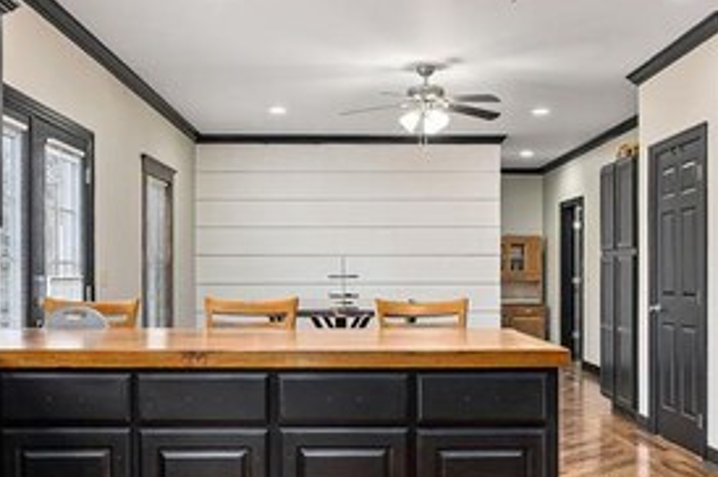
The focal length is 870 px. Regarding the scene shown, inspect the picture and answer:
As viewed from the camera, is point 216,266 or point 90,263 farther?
point 216,266

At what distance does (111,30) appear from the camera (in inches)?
220

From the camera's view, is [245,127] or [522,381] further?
[245,127]

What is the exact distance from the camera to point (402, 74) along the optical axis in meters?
6.77

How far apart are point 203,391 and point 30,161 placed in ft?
8.58

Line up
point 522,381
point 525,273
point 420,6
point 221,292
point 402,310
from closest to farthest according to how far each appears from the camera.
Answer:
point 522,381 → point 402,310 → point 420,6 → point 221,292 → point 525,273

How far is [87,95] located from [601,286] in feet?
17.1

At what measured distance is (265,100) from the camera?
25.5ft

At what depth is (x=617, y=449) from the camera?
18.9 feet

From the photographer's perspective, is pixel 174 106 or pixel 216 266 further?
pixel 216 266

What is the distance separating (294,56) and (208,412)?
4062 millimetres

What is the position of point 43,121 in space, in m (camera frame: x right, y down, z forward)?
(-1.75, -0.64, 4.89)

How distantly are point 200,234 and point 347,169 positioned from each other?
5.70 feet

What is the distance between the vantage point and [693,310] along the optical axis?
18.3 feet

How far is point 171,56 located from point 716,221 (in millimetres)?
3827

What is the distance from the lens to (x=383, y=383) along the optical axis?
8.64ft

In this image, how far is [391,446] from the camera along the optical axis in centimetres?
262

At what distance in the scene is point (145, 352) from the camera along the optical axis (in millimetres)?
2610

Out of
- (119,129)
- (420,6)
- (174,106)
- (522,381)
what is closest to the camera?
(522,381)

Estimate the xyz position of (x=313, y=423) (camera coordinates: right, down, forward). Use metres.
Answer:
(-0.14, 0.57, 2.63)

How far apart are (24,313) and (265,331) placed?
193 centimetres

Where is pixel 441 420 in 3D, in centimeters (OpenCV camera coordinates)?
(25, 56, 263)

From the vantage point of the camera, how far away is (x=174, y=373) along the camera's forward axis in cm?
263
